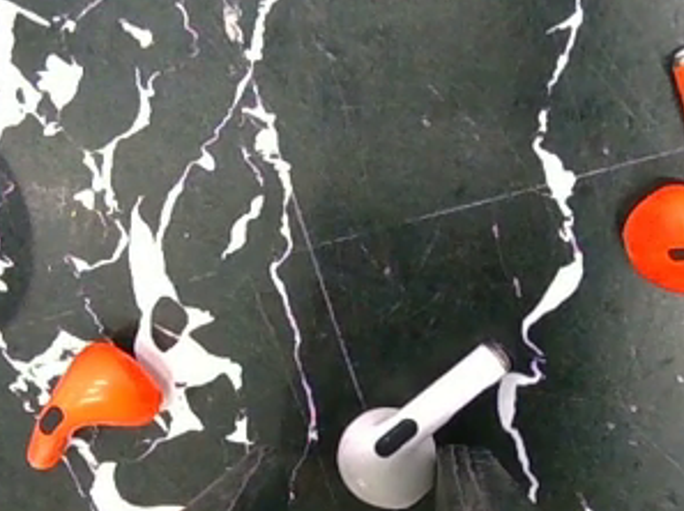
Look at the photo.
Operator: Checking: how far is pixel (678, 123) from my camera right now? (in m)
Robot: 0.125 m from the camera.
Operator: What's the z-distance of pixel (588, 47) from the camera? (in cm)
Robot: 12.6 cm or so.
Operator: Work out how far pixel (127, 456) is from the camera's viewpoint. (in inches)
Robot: Estimated at 6.5 in.
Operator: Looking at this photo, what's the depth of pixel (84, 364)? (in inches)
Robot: Approximately 5.9 in.
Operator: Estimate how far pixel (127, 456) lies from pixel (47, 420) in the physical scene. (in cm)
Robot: roughly 2.1 cm
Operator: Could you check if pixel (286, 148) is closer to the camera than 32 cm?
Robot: Yes.
